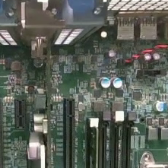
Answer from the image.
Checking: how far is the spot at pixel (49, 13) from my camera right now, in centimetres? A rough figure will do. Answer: 14
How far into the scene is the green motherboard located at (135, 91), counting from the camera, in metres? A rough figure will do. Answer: 0.26
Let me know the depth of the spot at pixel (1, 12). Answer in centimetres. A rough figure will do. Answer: 14
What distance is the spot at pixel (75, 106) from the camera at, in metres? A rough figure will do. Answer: 0.25
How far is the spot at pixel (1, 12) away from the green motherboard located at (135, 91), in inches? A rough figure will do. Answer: 6
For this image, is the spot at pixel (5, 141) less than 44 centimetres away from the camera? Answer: Yes.
